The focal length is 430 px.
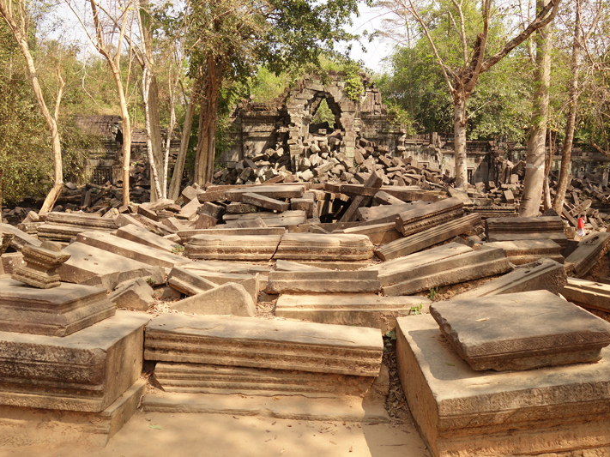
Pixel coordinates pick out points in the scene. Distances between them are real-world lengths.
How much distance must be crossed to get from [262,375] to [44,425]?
1.20m

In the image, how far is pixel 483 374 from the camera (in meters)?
2.18

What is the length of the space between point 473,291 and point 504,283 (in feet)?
0.86

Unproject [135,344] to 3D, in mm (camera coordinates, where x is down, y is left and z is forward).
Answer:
(715, 1049, 2665)

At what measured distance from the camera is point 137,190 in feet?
54.5

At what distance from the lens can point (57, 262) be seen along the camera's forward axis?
8.85 feet

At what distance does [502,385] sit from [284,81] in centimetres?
1792

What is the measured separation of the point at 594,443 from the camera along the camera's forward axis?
2112 millimetres

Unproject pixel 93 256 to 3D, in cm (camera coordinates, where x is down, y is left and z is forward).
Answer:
(26, 195, 400)

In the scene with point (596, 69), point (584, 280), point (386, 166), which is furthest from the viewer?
point (386, 166)

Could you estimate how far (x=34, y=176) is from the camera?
14.2 meters

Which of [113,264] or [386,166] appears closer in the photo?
[113,264]

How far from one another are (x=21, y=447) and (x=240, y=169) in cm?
1414

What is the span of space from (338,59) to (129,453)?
14077 mm

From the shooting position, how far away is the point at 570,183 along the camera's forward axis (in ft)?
58.1

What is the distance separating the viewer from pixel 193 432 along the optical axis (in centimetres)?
241

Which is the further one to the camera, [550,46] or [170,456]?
[550,46]

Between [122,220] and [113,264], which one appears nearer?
[113,264]

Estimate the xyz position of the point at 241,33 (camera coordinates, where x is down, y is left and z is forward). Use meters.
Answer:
(-6.02, 1.95, 13.23)

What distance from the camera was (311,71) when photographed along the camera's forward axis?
53.9 ft

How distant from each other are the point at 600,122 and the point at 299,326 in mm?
10698

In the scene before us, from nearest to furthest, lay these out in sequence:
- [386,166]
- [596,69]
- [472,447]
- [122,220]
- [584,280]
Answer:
[472,447] < [584,280] < [122,220] < [596,69] < [386,166]

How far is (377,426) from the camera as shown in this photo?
8.32ft
